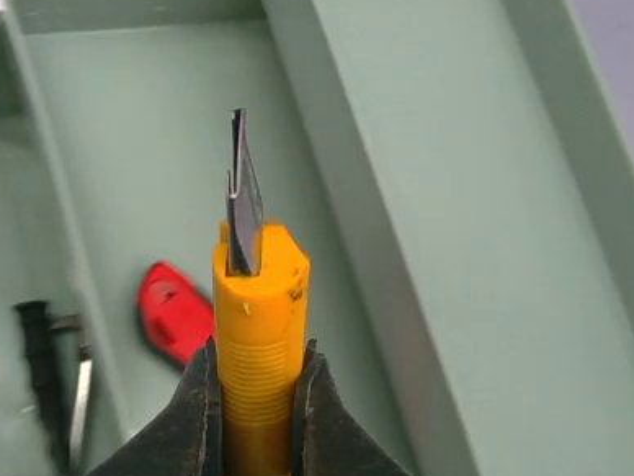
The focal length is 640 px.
How much distance lies between the orange utility knife at [258, 313] and pixel [193, 404], point to point? No need to be exact. Answer: Somewhere around 0.02 metres.
the depth at pixel [553, 84]? No need to be exact. Answer: The camera is 0.39 metres from pixel [553, 84].
distance from camera to pixel [350, 148]? No need to be exact. Answer: It's about 0.30 metres away.
Pixel [203, 241] or the orange utility knife at [258, 313]: which one is nearer the camera? Answer: The closer one is the orange utility knife at [258, 313].
Camera-to-pixel [193, 404] range? No need to be exact. Answer: Pixel [193, 404] sits about 0.11 metres away.
What is the depth value of pixel [18, 188]? No need to be exact. Answer: 0.44 metres.
Give the depth of pixel [144, 162] relative to the camera. No need to be exact. Answer: Maybe 0.35 metres.
Give the depth of pixel [216, 58] relative to the camera. No need to be exact. Answer: It's roughly 0.38 metres from the lens.
